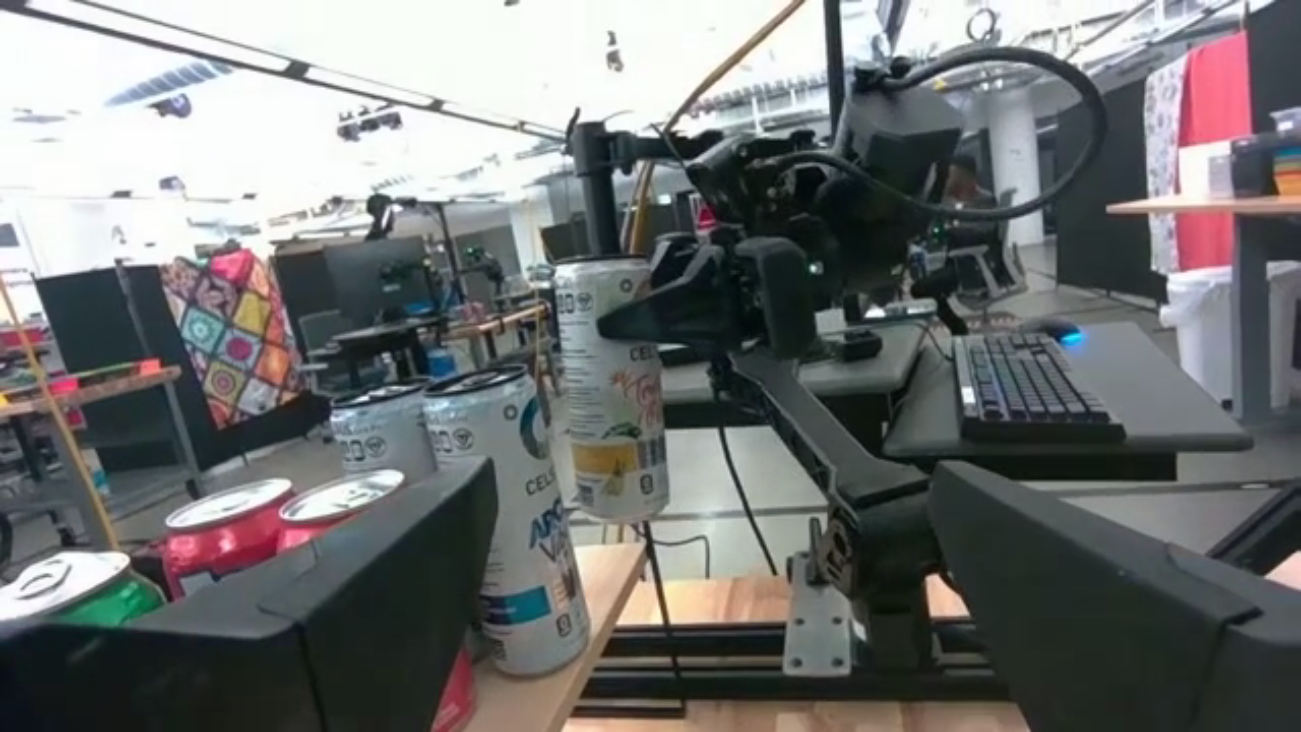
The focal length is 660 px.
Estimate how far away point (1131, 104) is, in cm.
417.2
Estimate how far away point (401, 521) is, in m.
0.079
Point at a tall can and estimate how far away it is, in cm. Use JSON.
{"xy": [484, 419], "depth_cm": 31.4}
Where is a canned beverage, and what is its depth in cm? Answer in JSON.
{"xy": [78, 588], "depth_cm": 24.0}
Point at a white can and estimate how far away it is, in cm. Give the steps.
Location: (612, 367)
Opposite edges: (600, 259), (628, 522)
Size in pixels = √((628 - 600)² + (522 - 259)²) = 264 px
True size ≈ 15.1 cm
Distance from the camera = focal length · true size / size in pixels = 660 · 15.1 / 264 = 37.8 cm
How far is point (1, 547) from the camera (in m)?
2.497
